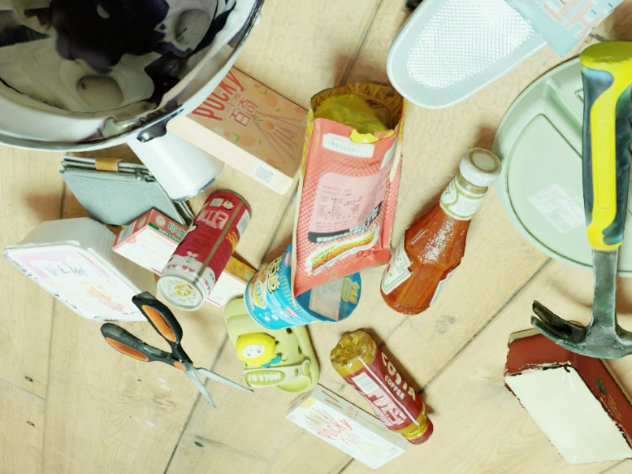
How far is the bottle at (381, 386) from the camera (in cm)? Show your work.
Endpoints: (341, 337), (428, 439)
True span ≈ 16.6 cm
Span in the image = √((428 - 341)² + (439 - 337)²) = 134 px
Focal length ≈ 750 px
Distance from the camera = focal length × true span / span in the image = 750 × 16.6 / 134 = 92.9 cm
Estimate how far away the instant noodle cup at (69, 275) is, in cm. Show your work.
Endpoints: (29, 233), (145, 320)
True span ≈ 17.8 cm
Span in the image = √((145 - 29)² + (320 - 233)²) = 145 px
Distance from the camera = focal length × true span / span in the image = 750 × 17.8 / 145 = 92.1 cm
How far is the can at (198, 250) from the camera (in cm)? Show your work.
Endpoints: (240, 196), (171, 306)
True span ≈ 13.5 cm
Span in the image = √((240 - 171)² + (306 - 196)²) = 130 px
Distance from the camera = focal length × true span / span in the image = 750 × 13.5 / 130 = 77.9 cm
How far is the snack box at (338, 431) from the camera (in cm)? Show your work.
Endpoints: (297, 398), (397, 457)
True span ≈ 16.3 cm
Span in the image = √((397 - 297)² + (457 - 398)²) = 116 px
Distance from the camera = focal length × true span / span in the image = 750 × 16.3 / 116 = 105.4 cm
